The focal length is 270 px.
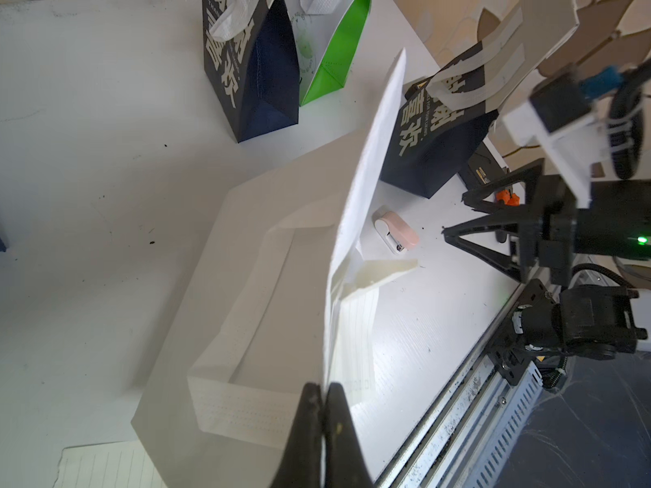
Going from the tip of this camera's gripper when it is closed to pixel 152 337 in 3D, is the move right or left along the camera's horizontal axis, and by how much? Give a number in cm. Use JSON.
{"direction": "left", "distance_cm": 18.2}

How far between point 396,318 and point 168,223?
32.4cm

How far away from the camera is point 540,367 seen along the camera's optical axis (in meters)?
0.462

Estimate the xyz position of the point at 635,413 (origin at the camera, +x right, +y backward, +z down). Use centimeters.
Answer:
(57.6, -51.1, 29.4)

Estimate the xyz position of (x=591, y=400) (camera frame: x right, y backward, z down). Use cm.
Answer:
(46.7, -48.1, 25.7)

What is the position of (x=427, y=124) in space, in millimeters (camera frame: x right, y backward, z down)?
(141, -380, -156)

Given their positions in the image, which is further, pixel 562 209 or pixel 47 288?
pixel 47 288

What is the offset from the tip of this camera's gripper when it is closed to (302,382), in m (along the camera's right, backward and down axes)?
(-0.010, -0.030, 0.010)

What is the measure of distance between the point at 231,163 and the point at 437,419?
1.422ft

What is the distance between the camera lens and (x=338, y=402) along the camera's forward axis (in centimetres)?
8.3

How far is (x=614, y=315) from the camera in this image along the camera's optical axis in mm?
354

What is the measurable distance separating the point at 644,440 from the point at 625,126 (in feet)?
2.061

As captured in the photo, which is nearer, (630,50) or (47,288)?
(47,288)

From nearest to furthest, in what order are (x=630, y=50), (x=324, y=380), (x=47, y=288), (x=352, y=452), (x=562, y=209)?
(x=352, y=452) < (x=324, y=380) < (x=562, y=209) < (x=47, y=288) < (x=630, y=50)

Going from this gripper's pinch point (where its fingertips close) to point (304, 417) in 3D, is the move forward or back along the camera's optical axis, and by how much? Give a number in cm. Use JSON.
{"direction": "back", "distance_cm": 1.8}

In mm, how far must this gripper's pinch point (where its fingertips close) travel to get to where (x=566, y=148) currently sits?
247

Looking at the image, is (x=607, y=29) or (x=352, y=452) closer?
(x=352, y=452)

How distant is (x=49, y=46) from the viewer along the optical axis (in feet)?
1.086

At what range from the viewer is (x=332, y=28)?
341 millimetres

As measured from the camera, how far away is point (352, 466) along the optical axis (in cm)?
6.2

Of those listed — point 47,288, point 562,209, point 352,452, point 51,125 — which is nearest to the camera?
point 352,452

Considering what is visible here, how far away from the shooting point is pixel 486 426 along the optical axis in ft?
1.292

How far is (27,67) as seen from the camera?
317mm

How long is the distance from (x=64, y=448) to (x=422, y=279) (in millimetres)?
446

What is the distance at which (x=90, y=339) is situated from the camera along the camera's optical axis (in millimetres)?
268

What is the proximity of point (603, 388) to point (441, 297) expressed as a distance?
369 mm

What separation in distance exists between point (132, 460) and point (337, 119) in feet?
1.589
